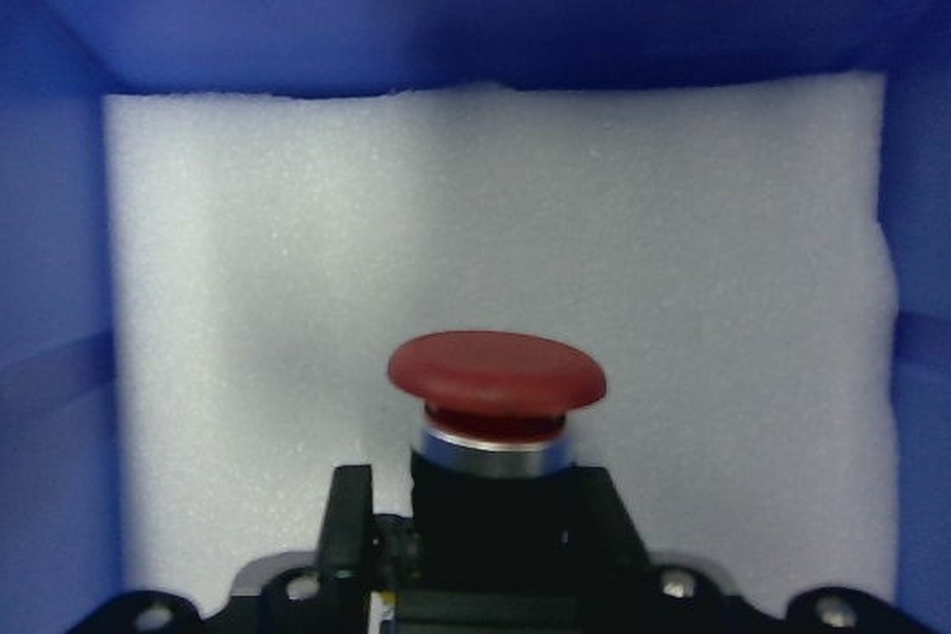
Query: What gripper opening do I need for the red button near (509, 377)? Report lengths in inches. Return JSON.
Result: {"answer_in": 0.7}
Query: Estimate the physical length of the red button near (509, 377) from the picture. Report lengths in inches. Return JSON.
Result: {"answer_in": 1.4}
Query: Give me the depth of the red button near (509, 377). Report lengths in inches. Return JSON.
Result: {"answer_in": 4.9}
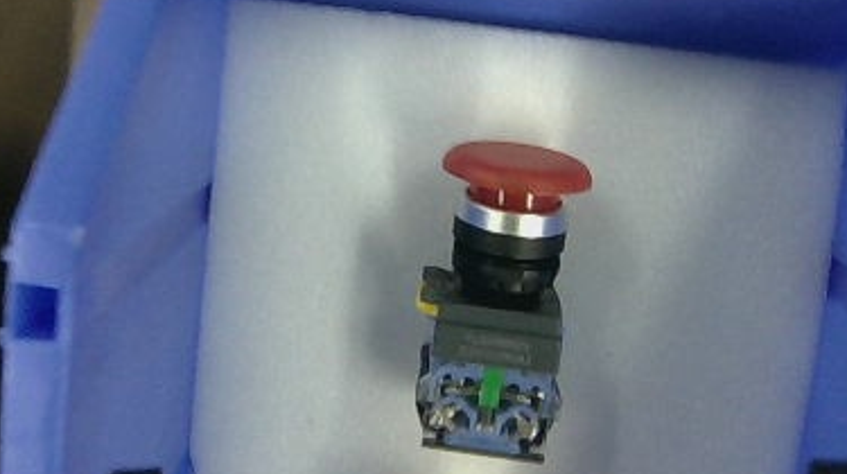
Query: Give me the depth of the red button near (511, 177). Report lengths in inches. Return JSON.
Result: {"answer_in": 10.2}
